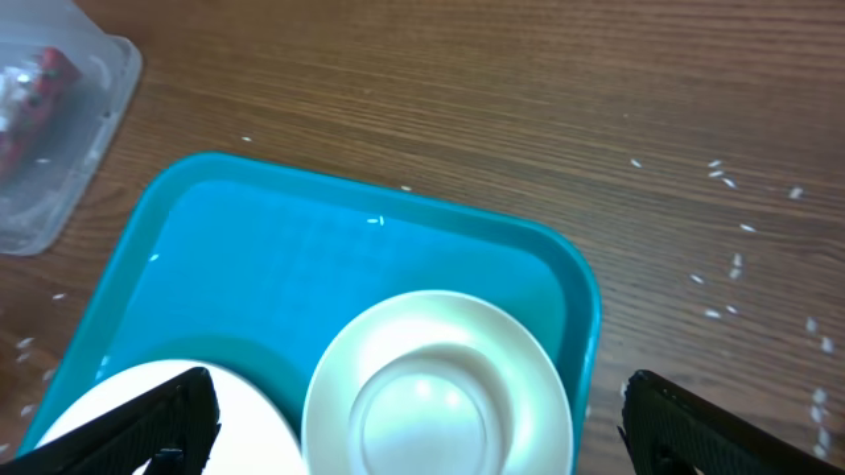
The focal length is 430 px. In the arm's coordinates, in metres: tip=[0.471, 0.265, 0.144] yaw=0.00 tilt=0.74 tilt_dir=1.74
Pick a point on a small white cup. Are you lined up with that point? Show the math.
Small white cup: pixel (431, 411)
Going straight down, the gripper lands at: (445, 383)
Error right in the image ≈ -0.006 m
Error up in the image ≈ -0.010 m
Image right, in the arm's axes = (cos(yaw), sin(yaw)) = (cos(0.00), sin(0.00)) = (1.000, 0.000)
Image up, in the arm's axes = (-sin(yaw), cos(yaw)) = (0.000, 1.000)
Move = error right · image right + error up · image up = -0.006 · (1.000, 0.000) + (-0.010) · (0.000, 1.000) = (-0.006, -0.010) m
Target = tip + move = (0.471, 0.265) + (-0.006, -0.010) = (0.465, 0.255) m
Distance to move = √((-0.006)² + (-0.010)²) = 0.012 m
Lined up (within 0.02 m)? 0.012 < 0.02, so yes
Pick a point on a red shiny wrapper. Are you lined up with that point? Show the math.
Red shiny wrapper: pixel (32, 86)
Going straight down, the gripper lands at: (445, 383)
Error right in the image ≈ -0.310 m
Error up in the image ≈ 0.203 m
Image right, in the arm's axes = (cos(yaw), sin(yaw)) = (cos(0.00), sin(0.00)) = (1.000, 0.000)
Image up, in the arm's axes = (-sin(yaw), cos(yaw)) = (0.000, 1.000)
Move = error right · image right + error up · image up = -0.310 · (1.000, 0.000) + 0.203 · (0.000, 1.000) = (-0.310, 0.203) m
Target = tip + move = (0.471, 0.265) + (-0.310, 0.203) = (0.161, 0.468) m
Distance to move = √((-0.310)² + 0.203²) = 0.371 m
Lined up (within 0.02 m)? 0.371 ≥ 0.02, so no
